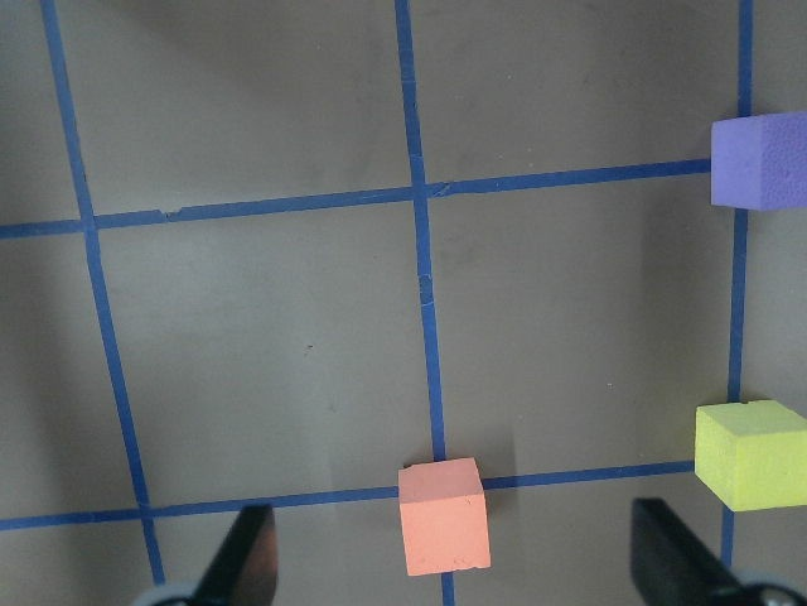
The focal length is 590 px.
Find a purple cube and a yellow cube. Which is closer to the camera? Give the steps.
Purple cube: at (759, 158), depth ≈ 36.9 cm
Yellow cube: at (754, 455), depth ≈ 41.2 cm
Compare the depths: 36.9 < 41.2
Answer: purple cube
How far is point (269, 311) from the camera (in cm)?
44.7
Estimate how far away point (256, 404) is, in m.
0.46
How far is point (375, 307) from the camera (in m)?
0.45
